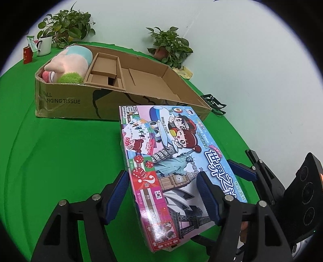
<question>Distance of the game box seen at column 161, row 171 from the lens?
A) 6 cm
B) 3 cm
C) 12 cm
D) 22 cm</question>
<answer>C)</answer>
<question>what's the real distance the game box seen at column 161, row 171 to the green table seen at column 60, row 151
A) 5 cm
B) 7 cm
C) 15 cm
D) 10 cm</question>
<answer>C)</answer>
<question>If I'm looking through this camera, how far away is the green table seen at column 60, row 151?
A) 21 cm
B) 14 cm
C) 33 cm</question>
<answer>B)</answer>
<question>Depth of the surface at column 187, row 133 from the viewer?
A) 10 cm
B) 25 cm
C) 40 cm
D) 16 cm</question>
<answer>D)</answer>
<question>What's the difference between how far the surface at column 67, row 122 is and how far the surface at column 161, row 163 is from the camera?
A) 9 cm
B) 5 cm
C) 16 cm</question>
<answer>B)</answer>
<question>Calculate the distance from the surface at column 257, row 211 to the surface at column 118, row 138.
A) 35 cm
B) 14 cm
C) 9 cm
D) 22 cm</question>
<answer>D)</answer>
